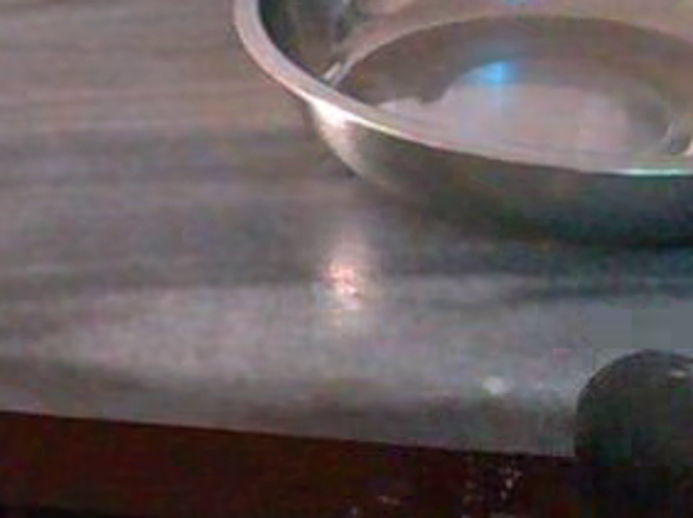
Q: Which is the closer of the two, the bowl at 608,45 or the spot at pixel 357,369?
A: The spot at pixel 357,369 is closer to the camera.
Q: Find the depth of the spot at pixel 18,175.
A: Maybe 22.6 cm.
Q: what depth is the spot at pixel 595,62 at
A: The camera is 25.7 cm from the spot at pixel 595,62.
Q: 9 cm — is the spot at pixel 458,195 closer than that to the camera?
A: no
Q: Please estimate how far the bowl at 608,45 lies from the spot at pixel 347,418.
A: About 13.1 cm, straight-line.
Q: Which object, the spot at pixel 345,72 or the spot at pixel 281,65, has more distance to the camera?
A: The spot at pixel 345,72 is farther.
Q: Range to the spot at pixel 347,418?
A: Somewhere near 17.8 cm.
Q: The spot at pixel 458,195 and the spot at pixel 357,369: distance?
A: Around 4.1 cm, point to point.
